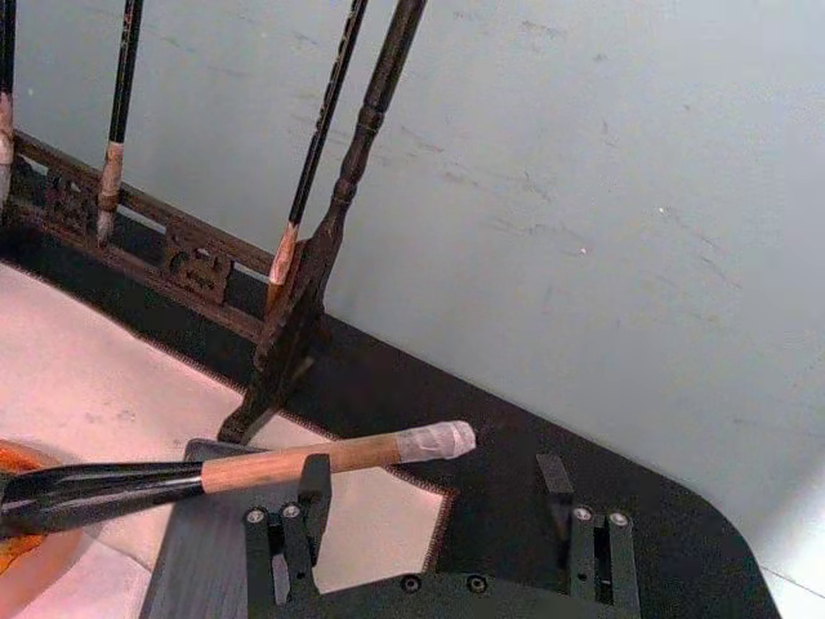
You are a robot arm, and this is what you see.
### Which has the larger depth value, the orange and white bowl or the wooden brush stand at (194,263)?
The wooden brush stand

